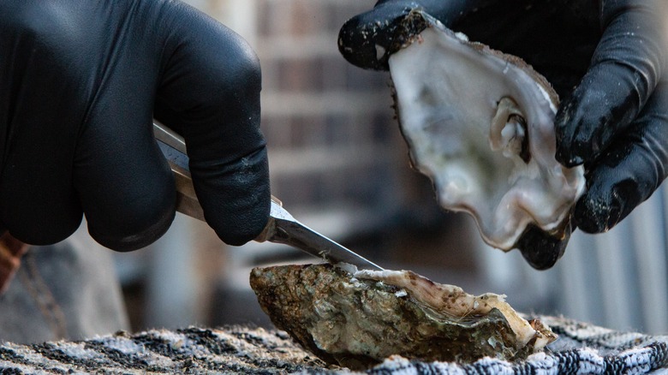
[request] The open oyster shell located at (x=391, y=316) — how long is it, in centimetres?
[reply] ~8.3 centimeters
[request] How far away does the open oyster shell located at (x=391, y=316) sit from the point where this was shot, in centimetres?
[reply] ~33.6 centimeters
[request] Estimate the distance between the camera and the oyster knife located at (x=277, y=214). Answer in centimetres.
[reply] ~35.8 centimeters
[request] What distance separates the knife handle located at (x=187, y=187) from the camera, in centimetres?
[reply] ~36.6 centimeters
